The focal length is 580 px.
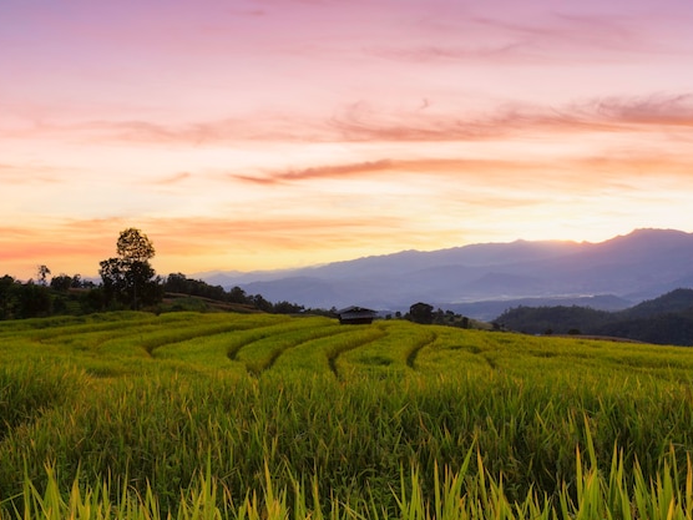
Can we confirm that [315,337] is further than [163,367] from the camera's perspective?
Yes

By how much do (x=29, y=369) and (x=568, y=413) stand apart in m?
7.81

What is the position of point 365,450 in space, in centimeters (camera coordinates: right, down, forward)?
(16, 156, 471)

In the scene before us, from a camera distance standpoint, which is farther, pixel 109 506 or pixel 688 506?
pixel 109 506

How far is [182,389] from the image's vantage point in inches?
286

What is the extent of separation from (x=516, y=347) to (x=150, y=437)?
3834 cm

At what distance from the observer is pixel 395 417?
208 inches

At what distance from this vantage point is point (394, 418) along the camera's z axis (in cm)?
527

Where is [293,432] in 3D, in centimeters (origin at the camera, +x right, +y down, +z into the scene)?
(-48, 155, 521)

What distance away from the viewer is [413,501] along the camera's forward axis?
254cm

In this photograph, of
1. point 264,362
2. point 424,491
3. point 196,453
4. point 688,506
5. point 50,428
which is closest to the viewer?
point 688,506

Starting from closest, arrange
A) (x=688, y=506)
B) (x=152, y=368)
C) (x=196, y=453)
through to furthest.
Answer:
(x=688, y=506)
(x=196, y=453)
(x=152, y=368)

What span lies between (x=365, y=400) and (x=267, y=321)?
5639 cm

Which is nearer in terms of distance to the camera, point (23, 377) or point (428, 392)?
point (428, 392)

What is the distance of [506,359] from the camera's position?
1300 inches

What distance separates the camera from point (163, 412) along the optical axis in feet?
19.9

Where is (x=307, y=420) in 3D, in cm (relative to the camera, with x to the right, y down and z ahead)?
(-37, 153, 550)

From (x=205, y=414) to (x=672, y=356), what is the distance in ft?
115

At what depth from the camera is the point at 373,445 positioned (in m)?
4.78

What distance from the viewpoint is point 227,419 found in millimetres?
5448

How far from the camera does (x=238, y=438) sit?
16.5 ft

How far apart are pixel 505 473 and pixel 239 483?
79.8 inches

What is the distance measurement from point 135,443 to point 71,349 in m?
37.2
